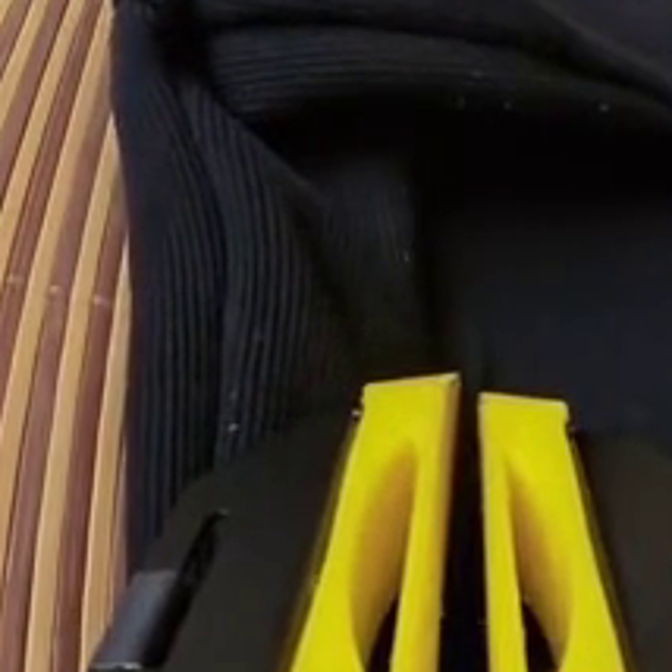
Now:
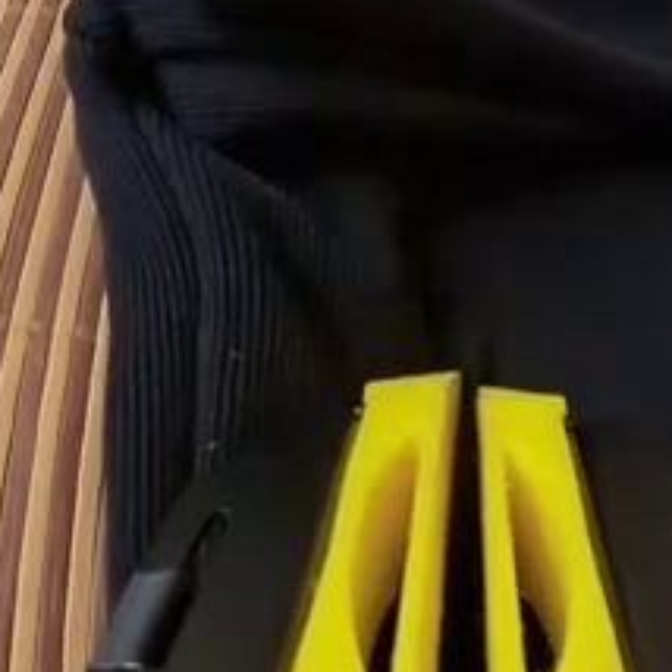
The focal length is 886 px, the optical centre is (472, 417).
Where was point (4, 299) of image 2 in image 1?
[22, 260]
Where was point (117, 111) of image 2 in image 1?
[161, 81]
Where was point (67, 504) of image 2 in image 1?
[86, 473]
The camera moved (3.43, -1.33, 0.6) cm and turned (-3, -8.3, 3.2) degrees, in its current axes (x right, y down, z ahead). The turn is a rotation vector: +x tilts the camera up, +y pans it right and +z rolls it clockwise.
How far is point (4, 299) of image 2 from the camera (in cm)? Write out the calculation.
In image 1: (22, 260)
Lens distortion: too large to triangulate
Depth ≈ 19.5 cm
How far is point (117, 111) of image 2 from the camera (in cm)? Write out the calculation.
In image 1: (161, 81)
Lens distortion: too large to triangulate
Depth ≈ 21.6 cm
